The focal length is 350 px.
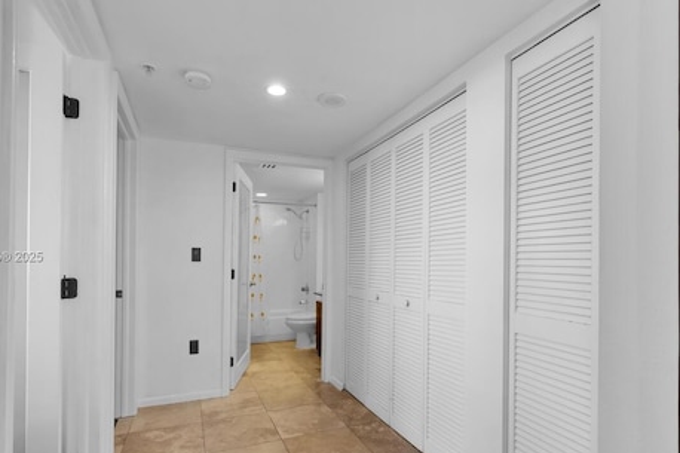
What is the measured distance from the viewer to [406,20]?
1557 millimetres

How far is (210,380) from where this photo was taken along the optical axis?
292cm

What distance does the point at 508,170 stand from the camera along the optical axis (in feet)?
5.43

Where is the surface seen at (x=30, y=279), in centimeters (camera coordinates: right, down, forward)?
(-129, 23, 142)

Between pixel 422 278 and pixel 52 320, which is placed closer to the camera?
pixel 52 320

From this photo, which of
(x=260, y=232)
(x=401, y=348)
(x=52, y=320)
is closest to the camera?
(x=52, y=320)

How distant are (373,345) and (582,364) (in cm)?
165

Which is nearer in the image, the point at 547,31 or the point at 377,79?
the point at 547,31

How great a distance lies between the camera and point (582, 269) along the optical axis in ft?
4.32

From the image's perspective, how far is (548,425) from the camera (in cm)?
138

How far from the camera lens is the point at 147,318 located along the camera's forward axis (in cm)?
280

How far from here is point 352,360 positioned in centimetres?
304

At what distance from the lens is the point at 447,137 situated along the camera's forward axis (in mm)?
2099

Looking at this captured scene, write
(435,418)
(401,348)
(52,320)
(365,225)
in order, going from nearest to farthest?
(52,320), (435,418), (401,348), (365,225)

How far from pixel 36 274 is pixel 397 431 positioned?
227cm

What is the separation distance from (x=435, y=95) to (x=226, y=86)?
3.95 feet

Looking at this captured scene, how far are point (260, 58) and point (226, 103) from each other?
1.94 feet

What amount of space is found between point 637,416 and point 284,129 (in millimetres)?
2662

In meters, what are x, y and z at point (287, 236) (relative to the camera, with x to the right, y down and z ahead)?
(-0.83, 0.19, 5.51)

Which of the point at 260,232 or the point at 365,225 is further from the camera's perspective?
the point at 260,232

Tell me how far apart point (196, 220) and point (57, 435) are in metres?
1.88

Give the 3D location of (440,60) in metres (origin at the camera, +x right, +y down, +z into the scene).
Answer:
(0.50, -0.82, 1.87)

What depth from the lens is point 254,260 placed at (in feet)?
16.9
